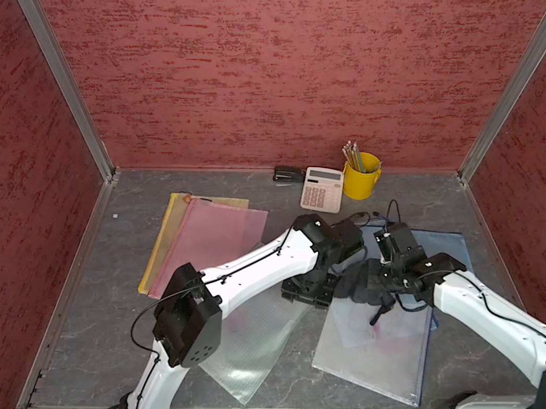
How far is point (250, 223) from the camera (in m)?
1.099
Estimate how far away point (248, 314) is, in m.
0.912
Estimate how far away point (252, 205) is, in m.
1.144
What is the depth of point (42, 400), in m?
0.802
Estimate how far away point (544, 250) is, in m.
0.924
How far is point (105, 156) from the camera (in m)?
1.206
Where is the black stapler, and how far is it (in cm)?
(283, 175), 120.4 cm
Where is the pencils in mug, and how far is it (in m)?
(351, 152), 1.056 m
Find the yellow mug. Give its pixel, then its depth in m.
(358, 184), 1.123 m
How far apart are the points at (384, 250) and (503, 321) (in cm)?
23.2
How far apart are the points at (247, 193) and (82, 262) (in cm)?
51.3
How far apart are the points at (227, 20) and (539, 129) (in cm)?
82.2
